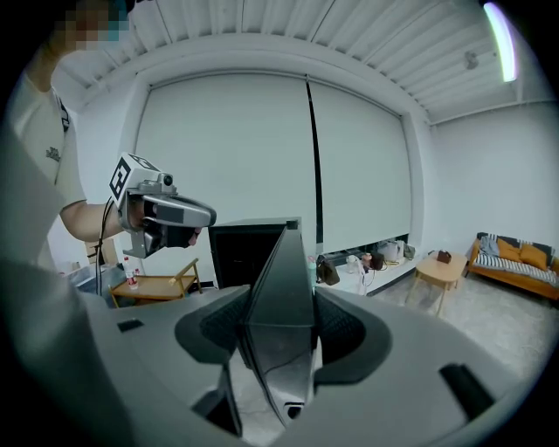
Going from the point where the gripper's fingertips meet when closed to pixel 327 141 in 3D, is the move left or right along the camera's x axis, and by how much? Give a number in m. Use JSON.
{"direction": "right", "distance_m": 0.466}

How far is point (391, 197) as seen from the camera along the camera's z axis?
149.4 cm

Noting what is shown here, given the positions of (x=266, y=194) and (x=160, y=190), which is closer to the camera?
(x=160, y=190)

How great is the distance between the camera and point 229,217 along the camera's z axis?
1.085m

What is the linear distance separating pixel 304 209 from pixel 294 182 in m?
0.269

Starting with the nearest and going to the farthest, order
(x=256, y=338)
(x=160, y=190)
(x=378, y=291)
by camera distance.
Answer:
(x=256, y=338), (x=160, y=190), (x=378, y=291)

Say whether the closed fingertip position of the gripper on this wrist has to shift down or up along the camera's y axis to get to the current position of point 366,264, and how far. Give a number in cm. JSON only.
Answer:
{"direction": "down", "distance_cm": 40.5}

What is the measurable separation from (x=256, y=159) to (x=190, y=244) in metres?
1.061

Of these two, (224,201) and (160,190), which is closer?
(160,190)

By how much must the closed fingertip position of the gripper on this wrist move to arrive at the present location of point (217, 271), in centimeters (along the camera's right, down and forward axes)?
(-29.7, 16.9, 45.5)

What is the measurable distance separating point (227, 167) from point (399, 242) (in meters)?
2.123

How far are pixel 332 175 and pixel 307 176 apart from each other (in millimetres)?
263

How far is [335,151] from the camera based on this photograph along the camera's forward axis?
121.6 cm

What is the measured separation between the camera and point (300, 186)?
1197mm

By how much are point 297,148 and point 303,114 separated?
411 mm

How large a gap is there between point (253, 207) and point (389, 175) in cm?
183.2

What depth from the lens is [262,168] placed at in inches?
43.27

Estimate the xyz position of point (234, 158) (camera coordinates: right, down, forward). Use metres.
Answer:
(-0.408, -0.562, 1.031)

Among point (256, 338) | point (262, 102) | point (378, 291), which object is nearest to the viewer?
point (256, 338)

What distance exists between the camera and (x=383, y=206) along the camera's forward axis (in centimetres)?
146.1

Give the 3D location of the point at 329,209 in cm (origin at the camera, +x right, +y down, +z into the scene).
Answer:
(47.3, -14.5, 126.2)

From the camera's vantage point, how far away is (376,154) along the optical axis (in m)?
1.359

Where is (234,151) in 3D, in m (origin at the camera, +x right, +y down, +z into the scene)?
(-0.411, -0.626, 1.023)

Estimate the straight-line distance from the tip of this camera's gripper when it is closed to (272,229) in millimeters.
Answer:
386

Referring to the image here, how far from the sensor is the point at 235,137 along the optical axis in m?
1.006

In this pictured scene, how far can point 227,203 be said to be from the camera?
106.7cm

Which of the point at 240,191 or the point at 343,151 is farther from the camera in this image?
the point at 343,151
